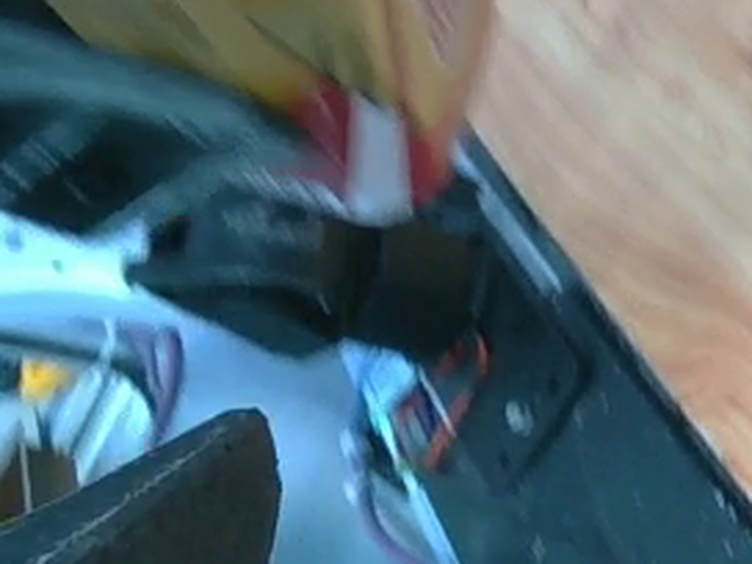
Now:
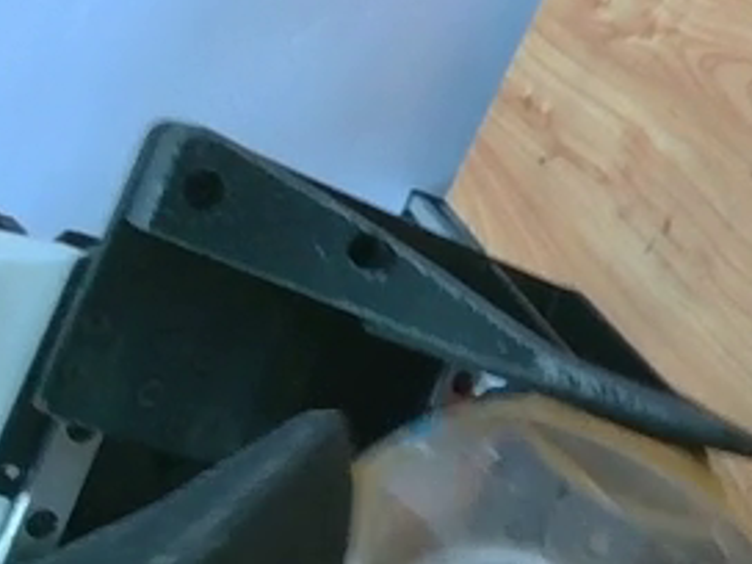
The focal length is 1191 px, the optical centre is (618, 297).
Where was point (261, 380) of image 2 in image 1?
out of view
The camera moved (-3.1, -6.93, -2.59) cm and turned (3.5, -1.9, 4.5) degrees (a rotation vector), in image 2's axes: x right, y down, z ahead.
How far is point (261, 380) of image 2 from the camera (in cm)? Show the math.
Match in image 1: out of view, so can't triangulate
Depth by eye ~ 24.3 cm
